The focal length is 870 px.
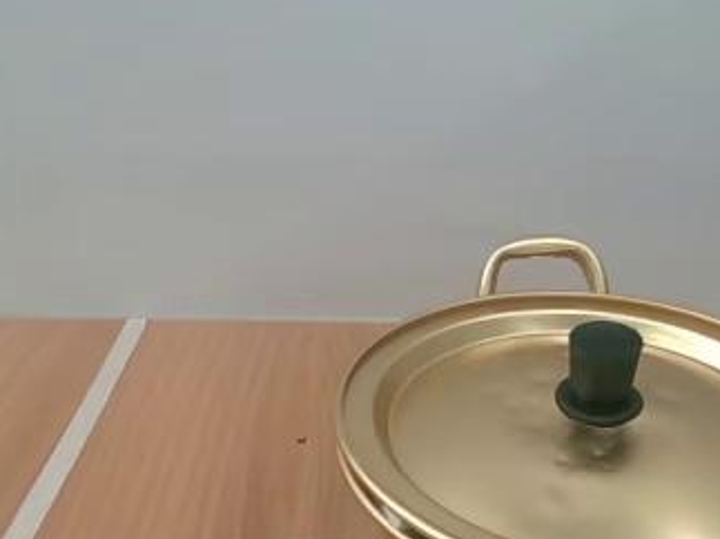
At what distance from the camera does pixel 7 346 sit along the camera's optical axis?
1.551ft

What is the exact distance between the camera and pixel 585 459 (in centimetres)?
24.9

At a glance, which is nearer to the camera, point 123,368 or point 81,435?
point 81,435

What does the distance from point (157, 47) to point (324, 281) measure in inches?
5.81

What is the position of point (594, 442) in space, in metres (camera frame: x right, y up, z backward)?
(0.071, -0.052, -0.255)

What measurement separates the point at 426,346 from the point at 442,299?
0.17 m

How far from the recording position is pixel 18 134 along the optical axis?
459mm

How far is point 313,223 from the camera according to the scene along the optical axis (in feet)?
1.55

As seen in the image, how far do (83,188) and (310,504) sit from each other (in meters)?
0.22

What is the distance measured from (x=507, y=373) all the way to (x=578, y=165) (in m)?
0.18

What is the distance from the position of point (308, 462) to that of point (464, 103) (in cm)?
19.3

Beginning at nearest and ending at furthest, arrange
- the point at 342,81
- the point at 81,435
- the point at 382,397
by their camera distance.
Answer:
the point at 382,397
the point at 81,435
the point at 342,81

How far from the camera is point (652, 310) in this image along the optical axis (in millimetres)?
338

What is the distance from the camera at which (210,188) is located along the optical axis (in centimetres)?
46.6

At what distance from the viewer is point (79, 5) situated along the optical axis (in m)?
0.43

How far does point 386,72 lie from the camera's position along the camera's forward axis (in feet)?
1.43

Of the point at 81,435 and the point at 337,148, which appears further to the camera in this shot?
the point at 337,148

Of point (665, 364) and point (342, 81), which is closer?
point (665, 364)

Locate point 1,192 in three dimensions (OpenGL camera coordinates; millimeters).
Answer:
(-191, 40, -473)

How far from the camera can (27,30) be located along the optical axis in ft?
1.43

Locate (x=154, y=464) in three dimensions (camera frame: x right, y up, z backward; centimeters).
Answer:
(-8.9, -8.5, -37.4)

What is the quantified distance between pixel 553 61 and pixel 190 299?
0.23 metres

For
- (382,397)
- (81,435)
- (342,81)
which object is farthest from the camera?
(342,81)
